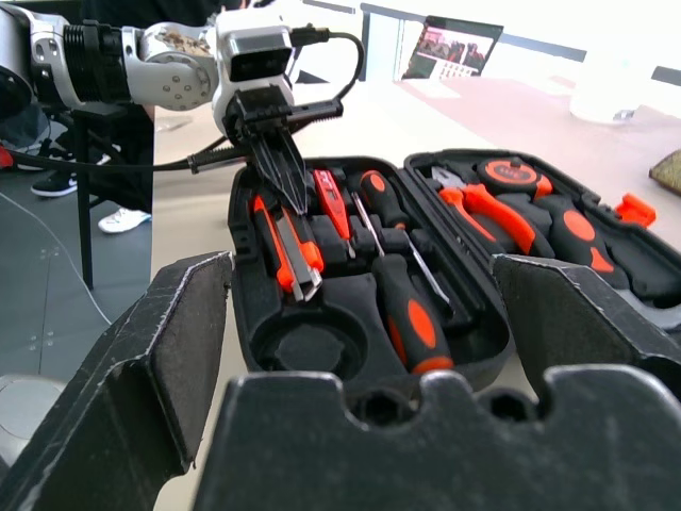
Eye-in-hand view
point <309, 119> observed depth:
0.323 metres
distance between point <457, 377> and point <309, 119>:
0.298 metres
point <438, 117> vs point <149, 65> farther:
point <438, 117>
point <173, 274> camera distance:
0.075 metres
